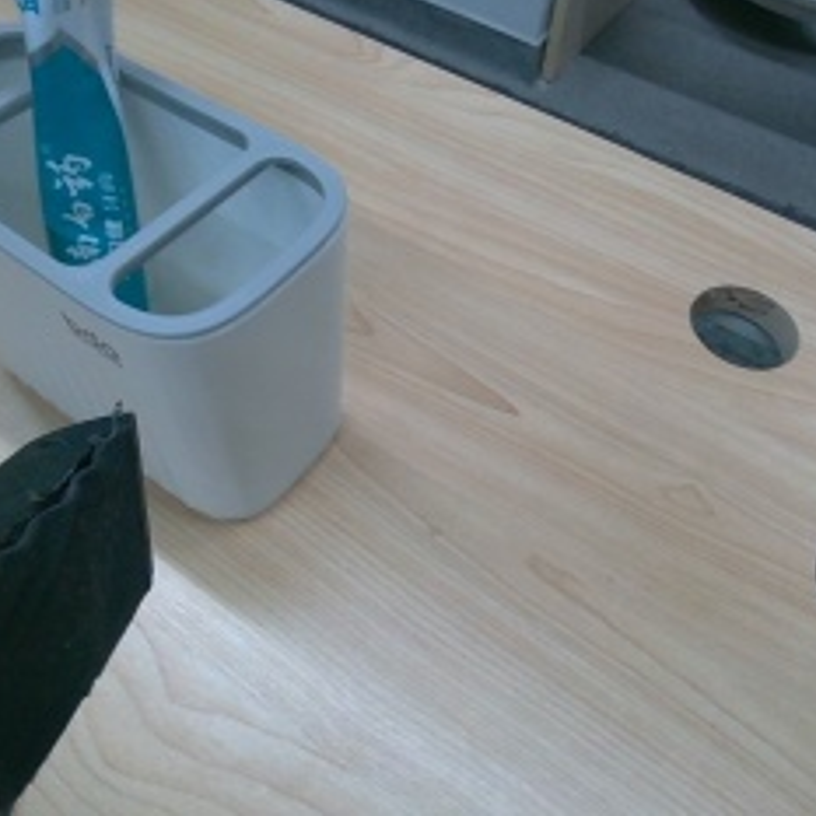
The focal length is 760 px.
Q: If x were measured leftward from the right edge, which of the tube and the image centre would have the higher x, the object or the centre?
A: the object
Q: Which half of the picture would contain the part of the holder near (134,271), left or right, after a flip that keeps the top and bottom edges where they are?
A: right
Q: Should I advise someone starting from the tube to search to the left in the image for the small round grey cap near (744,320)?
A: no
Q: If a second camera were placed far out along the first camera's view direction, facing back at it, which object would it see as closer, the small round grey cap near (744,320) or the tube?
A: the small round grey cap
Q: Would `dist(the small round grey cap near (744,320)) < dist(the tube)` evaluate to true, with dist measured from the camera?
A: no
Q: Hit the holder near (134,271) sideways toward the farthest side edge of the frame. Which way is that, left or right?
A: right
